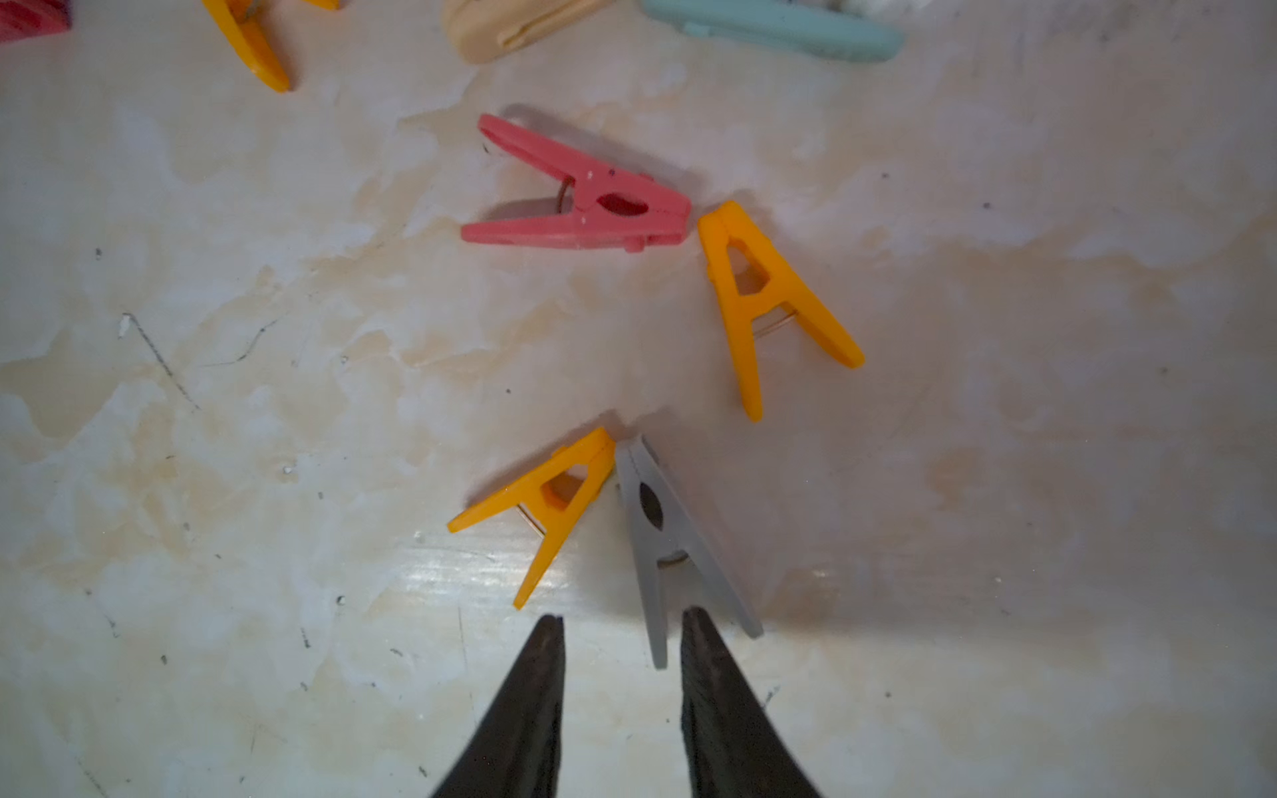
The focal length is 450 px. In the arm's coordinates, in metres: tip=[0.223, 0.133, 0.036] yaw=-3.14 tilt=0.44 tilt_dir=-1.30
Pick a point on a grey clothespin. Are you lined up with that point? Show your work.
Grey clothespin: pixel (667, 538)
Going straight down, the gripper lands at: (642, 580)
Gap right in the picture ~ 0.007 m
Gap up in the picture ~ 0.012 m
Picture right, in the arm's axes = (cos(yaw), sin(yaw)) = (cos(-3.14), sin(-3.14)) = (-1.000, -0.002)
Picture up, in the arm's axes = (-sin(yaw), cos(yaw)) = (0.002, -1.000)
Move = gap right * picture right + gap up * picture up = 0.007 * (-1.000, -0.002) + 0.012 * (0.002, -1.000) = (-0.007, -0.012) m
New position = tip + move = (0.223, 0.133) + (-0.007, -0.012) = (0.216, 0.121) m
Length of the move = sqrt((-0.007)**2 + (-0.012)**2) = 0.014 m
Lined up (within 0.02 m)? 0.014 < 0.02, so yes
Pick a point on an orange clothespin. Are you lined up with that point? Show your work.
Orange clothespin: pixel (725, 228)
Going straight down, the gripper lands at: (642, 580)
Gap right in the picture ~ 0.021 m
Gap up in the picture ~ 0.088 m
Picture right, in the arm's axes = (cos(yaw), sin(yaw)) = (cos(-3.14), sin(-3.14)) = (-1.000, -0.002)
Picture up, in the arm's axes = (-sin(yaw), cos(yaw)) = (0.002, -1.000)
Move = gap right * picture right + gap up * picture up = 0.021 * (-1.000, -0.002) + 0.088 * (0.002, -1.000) = (-0.021, -0.088) m
New position = tip + move = (0.223, 0.133) + (-0.021, -0.088) = (0.202, 0.045) m
Length of the move = sqrt((-0.021)**2 + (-0.088)**2) = 0.090 m
Lined up (within 0.02 m)? 0.090 >= 0.02, so no
